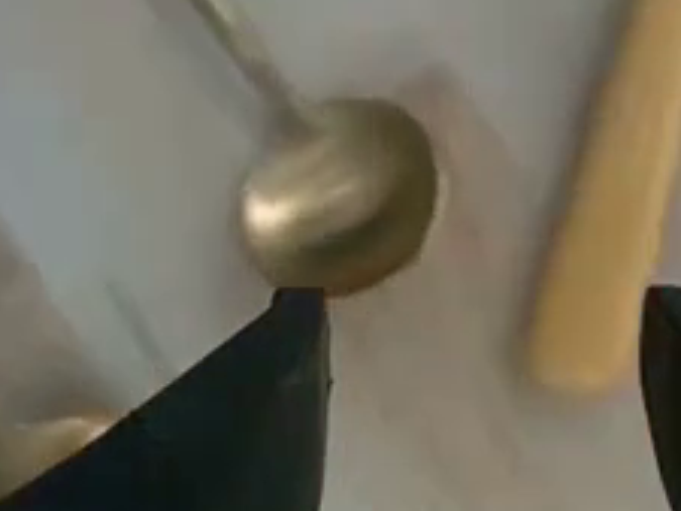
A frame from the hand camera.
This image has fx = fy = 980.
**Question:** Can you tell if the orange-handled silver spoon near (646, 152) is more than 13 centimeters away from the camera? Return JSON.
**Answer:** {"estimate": true}

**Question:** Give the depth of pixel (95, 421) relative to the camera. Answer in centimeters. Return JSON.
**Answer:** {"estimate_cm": 19.8}

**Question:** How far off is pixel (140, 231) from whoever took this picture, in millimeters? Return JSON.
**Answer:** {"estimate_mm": 196}

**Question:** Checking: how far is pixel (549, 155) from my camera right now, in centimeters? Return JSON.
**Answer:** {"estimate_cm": 18.5}

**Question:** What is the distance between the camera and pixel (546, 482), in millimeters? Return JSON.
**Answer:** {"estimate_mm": 188}

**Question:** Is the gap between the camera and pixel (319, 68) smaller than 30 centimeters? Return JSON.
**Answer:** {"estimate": true}

